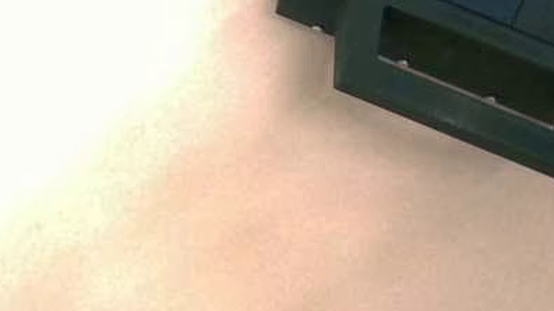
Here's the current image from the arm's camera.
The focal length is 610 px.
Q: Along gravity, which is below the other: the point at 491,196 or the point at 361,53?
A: The point at 491,196.
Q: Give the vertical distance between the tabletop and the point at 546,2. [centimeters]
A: 8.5 cm.
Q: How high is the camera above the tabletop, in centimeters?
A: 35.2 cm.
